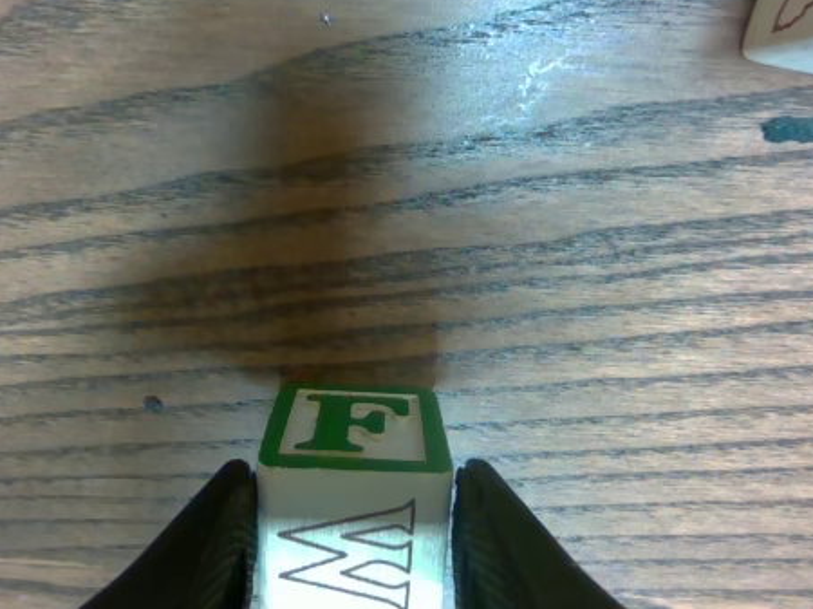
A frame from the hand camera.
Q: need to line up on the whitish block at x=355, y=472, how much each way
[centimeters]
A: 0.2 right / 1.1 up
